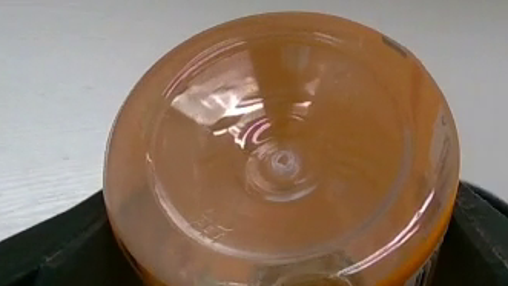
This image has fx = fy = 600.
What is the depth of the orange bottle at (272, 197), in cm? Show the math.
Real size ≈ 6.0 cm
Opposite edges: (108, 149), (438, 247)
Size in the image = sqrt((438 - 108)^2 + (247 - 149)^2) = 344 px
Depth = focal length * real size / size in the image = 600 * 6.0 / 344 = 10.5 cm
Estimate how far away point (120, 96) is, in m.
0.542
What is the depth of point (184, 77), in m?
0.116
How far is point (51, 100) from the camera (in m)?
0.517
